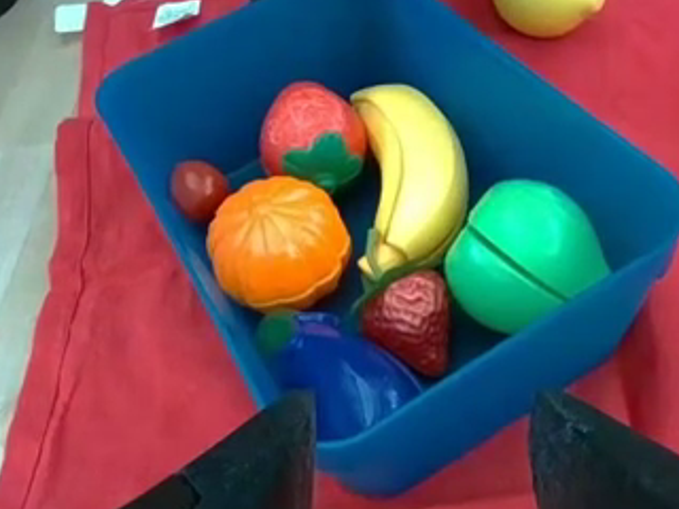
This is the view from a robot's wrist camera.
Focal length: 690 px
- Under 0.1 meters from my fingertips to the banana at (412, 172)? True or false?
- false
